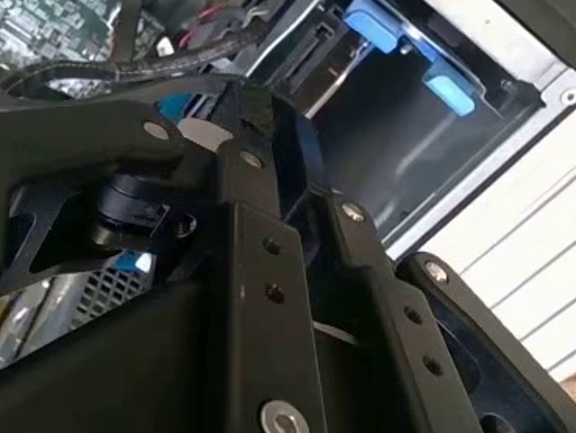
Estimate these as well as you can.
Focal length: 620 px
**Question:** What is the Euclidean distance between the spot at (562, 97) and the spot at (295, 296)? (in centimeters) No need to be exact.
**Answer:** approx. 12 centimeters

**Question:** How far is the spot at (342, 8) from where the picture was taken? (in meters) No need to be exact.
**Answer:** approx. 0.18 meters

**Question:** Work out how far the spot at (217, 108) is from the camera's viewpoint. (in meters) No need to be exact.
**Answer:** approx. 0.14 meters

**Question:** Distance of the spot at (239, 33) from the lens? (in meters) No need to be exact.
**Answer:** approx. 0.20 meters

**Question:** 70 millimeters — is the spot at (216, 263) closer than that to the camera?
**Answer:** no

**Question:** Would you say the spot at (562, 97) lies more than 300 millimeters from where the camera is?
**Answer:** no

